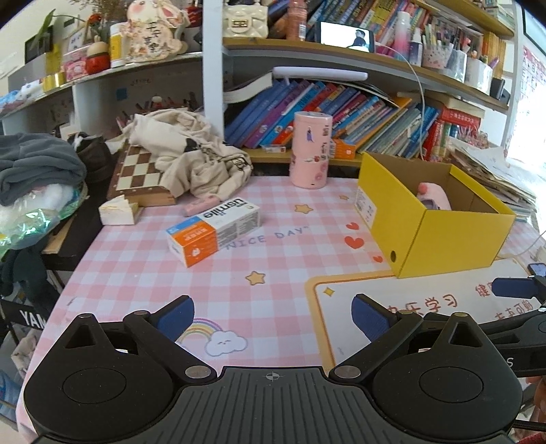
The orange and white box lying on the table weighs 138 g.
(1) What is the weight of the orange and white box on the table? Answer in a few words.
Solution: 138 g
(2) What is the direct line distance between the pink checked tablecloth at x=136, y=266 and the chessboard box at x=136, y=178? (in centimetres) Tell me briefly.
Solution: Approximately 21.4 centimetres.
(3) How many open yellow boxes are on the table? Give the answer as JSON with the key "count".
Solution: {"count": 1}
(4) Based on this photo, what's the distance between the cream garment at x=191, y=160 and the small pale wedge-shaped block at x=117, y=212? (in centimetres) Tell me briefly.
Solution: ~17.8 centimetres
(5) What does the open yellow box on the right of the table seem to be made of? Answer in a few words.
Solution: Probably cardboard
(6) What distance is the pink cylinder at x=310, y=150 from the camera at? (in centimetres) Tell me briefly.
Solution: Maybe 51.4 centimetres.
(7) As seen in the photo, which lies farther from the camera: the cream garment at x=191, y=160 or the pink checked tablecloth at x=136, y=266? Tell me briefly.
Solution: The cream garment is the more distant one.
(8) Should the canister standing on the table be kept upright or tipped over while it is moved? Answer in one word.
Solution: Upright
